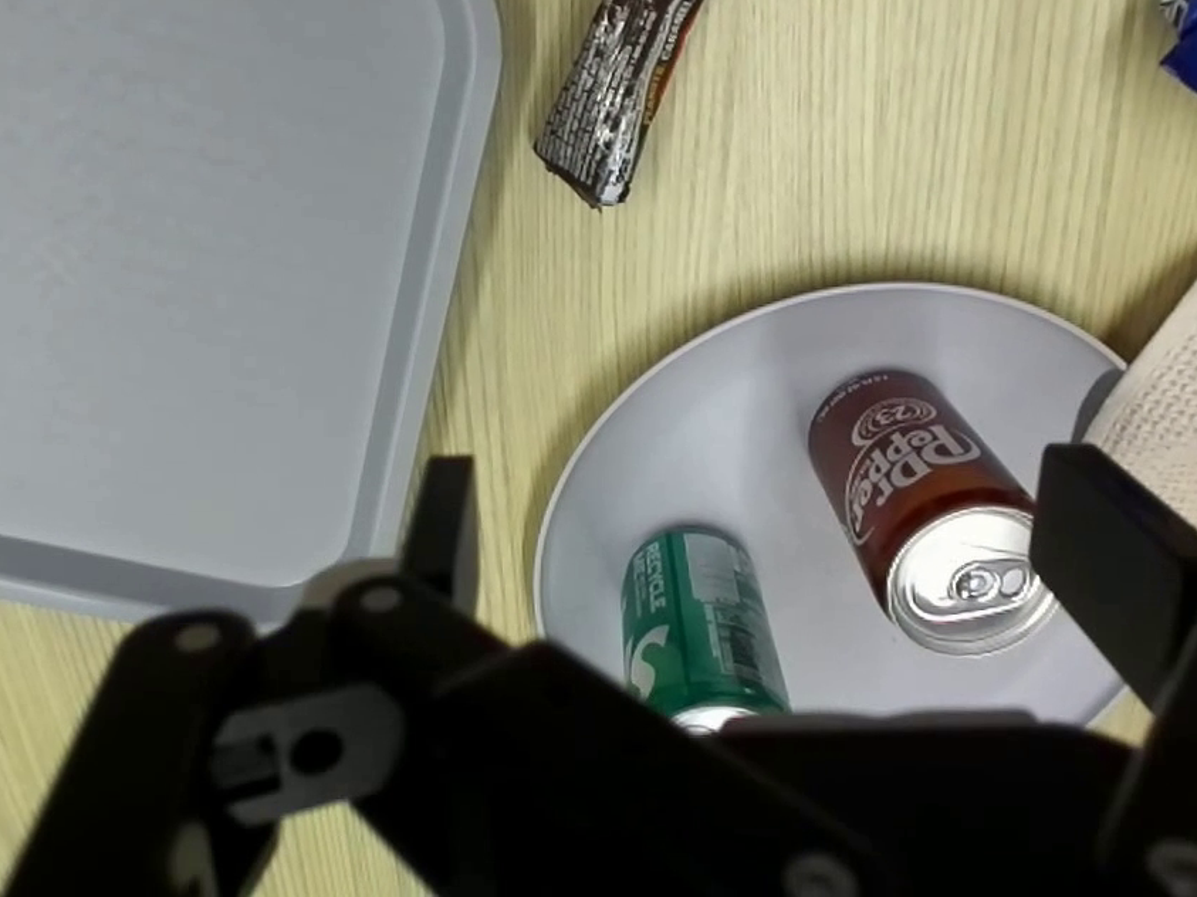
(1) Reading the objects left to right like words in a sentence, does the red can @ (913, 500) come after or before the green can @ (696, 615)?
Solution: After.
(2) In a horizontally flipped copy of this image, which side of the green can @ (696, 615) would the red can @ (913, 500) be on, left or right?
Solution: Left.
